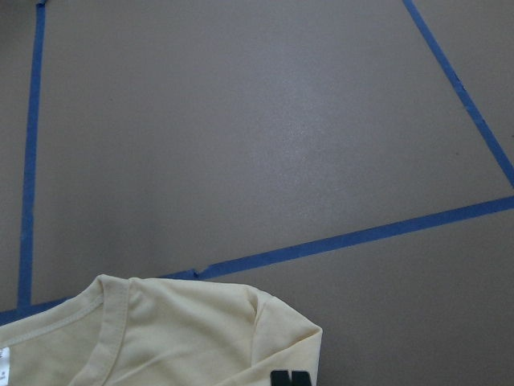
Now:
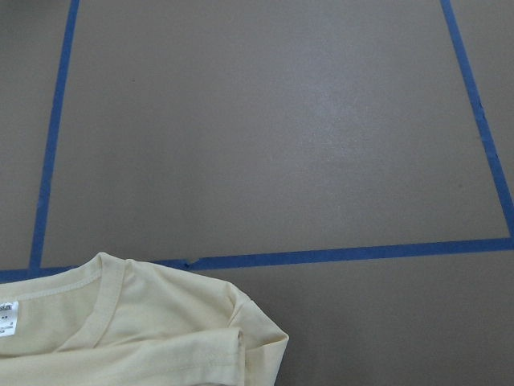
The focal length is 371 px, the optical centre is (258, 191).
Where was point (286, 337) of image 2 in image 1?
[319, 330]
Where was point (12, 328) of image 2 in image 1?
[5, 378]
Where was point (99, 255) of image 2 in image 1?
[99, 278]
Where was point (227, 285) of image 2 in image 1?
[245, 287]
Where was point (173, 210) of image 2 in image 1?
[173, 220]
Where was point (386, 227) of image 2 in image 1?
[395, 203]
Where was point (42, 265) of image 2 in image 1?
[33, 302]
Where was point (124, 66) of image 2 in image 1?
[98, 87]
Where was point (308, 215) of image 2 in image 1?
[315, 203]
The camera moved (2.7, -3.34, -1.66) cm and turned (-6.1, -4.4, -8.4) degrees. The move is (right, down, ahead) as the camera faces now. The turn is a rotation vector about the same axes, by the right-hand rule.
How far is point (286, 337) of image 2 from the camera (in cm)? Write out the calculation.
In image 1: (319, 330)
Lens distortion: small
Without the rotation = (319, 330) rotated by (6.1, 4.4, 8.4) degrees = (328, 297)
Shift in x = 328 - 286 = 42 px
Pixels from centre = 328 - 258 = 70 px
Depth = (focal length * move right - pixels from centre * move ahead) / shift = (371 * 2.7 - 70 * (-1.66)) / 42 = (1001.7 - (-116.2)) / 42 = 1117.9 / 42 = 26.6 cm
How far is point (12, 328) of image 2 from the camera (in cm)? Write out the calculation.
In image 1: (5, 378)
Lens distortion: small
Without the rotation = (5, 378) rotated by (6.1, 4.4, 8.4) degrees = (34, 291)
Shift in y = 291 - 328 = -37 px
Pixels from centre = 291 - 191 = 100 px
Depth = (focal length * move down - pixels from centre * move ahead) / shift = (371 * (-3.34) - 100 * (-1.66)) / (-37) = (-1239.14 - (-166)) / (-37) = -1073.14 / (-37) = 29.0 cm
